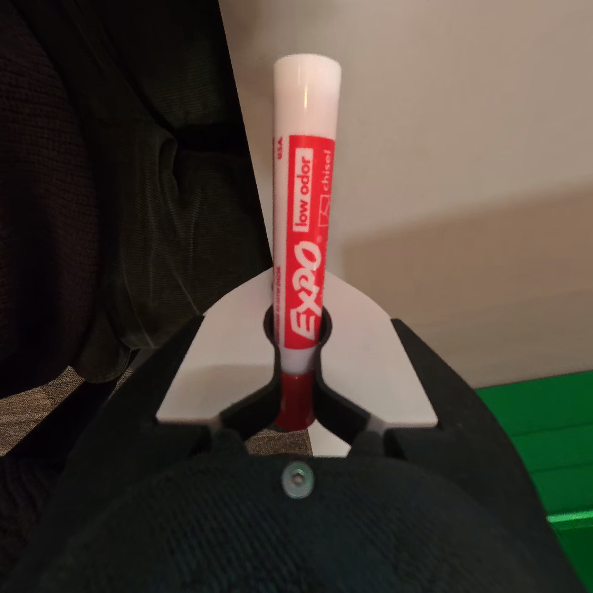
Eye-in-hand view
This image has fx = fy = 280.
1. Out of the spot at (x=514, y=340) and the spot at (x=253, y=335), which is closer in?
The spot at (x=253, y=335)
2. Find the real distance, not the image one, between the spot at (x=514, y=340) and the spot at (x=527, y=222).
0.091 m
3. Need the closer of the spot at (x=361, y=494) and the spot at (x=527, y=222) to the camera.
The spot at (x=361, y=494)
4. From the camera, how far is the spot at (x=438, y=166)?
0.174 m
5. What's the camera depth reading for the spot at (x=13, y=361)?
0.230 m
